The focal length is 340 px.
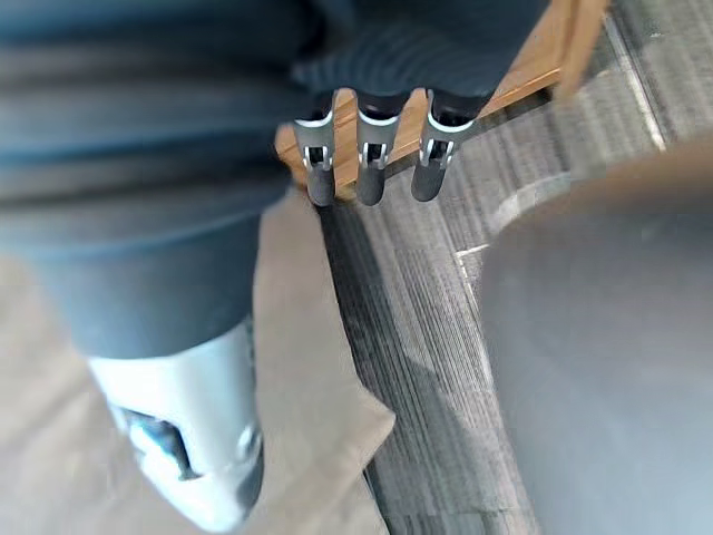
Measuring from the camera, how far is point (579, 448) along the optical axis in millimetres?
71

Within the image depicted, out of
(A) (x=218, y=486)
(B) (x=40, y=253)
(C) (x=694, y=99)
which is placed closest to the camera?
(B) (x=40, y=253)

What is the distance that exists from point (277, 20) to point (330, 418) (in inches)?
19.06

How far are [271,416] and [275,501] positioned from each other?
90mm

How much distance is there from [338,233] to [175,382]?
590 millimetres

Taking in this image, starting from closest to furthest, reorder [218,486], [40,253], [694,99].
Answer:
[40,253]
[218,486]
[694,99]

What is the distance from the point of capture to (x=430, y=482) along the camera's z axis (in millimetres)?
604

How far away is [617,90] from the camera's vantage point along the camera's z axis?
0.49m

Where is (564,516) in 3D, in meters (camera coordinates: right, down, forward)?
(0.050, 0.055, 0.077)

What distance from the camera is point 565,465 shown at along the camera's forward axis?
0.08m

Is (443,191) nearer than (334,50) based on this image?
No

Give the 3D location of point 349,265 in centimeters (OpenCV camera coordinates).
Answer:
(0.3, -2.9, 64.4)

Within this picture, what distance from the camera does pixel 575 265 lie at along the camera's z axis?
0.07 m

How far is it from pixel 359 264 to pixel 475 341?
24.5 cm

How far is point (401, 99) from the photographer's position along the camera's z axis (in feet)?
0.40

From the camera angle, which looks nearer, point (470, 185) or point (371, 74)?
point (371, 74)

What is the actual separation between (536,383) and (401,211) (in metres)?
0.55

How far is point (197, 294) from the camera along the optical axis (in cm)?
6.5

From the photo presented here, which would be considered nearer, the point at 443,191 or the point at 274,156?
the point at 274,156

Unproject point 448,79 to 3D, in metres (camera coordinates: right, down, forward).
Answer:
(0.021, -0.042, 0.070)

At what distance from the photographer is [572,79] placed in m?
0.50

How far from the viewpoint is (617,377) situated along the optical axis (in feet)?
0.21

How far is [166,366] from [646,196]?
10.2 centimetres
